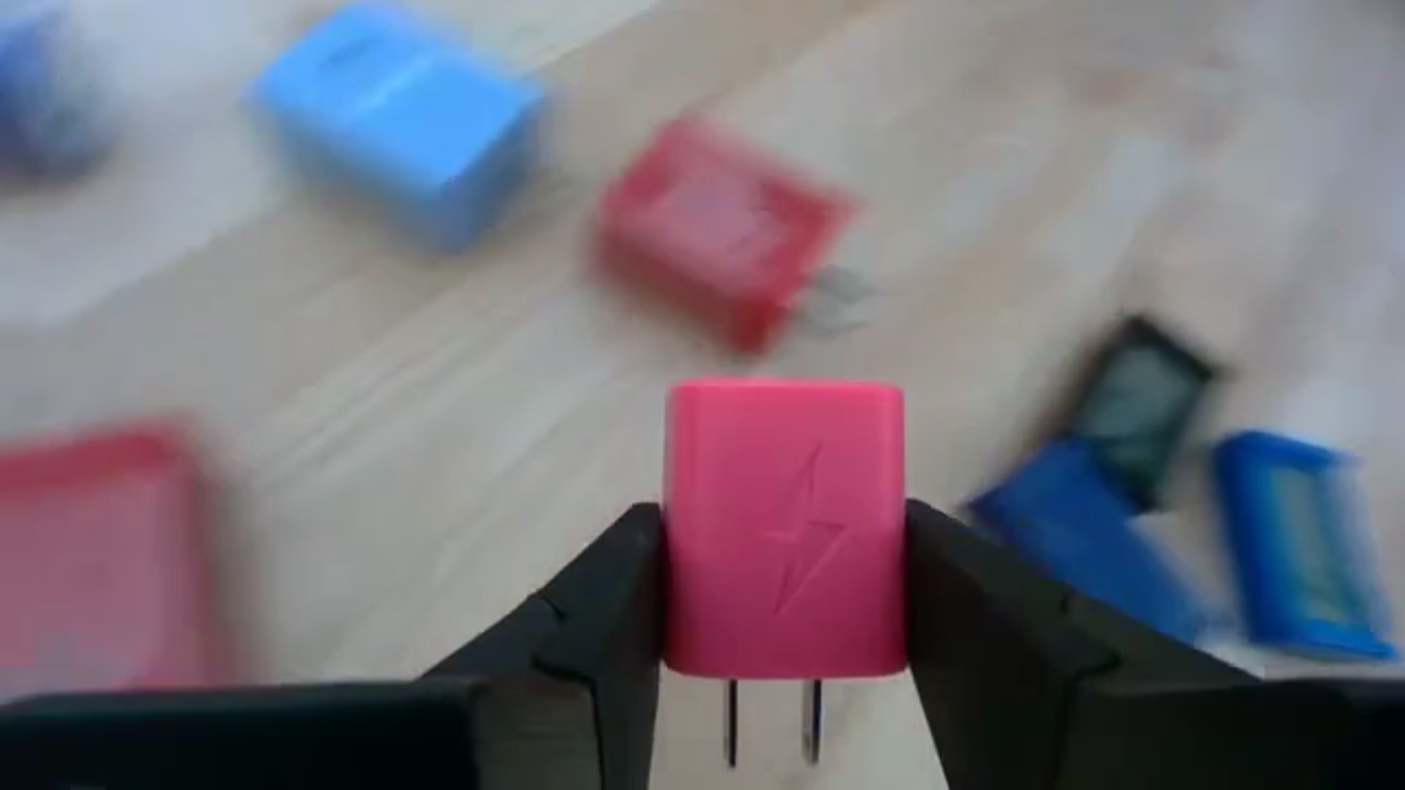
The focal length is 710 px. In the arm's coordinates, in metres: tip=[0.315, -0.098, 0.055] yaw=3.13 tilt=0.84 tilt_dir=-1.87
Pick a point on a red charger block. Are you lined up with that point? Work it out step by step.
Red charger block: at (784, 527)
Going straight down, the gripper lands at: (774, 526)
Gap right in the picture ≈ -0.007 m
Gap up in the picture ≈ -0.006 m
Picture right, in the arm's axes = (cos(yaw), sin(yaw)) = (cos(3.13), sin(3.13)) = (-1.000, 0.012)
Picture up, in the arm's axes = (-sin(yaw), cos(yaw)) = (-0.012, -1.000)
Move = gap right · picture right + gap up · picture up = -0.007 · (-1.000, 0.012) + (-0.006) · (-0.012, -1.000) = (0.007, 0.006) m
New position = tip + move = (0.315, -0.098) + (0.007, 0.006) = (0.322, -0.092) m
Length of the move = √(0.007² + 0.006²) = 0.009 m
Lined up (within 0.02 m)? 0.009 < 0.02, so yes
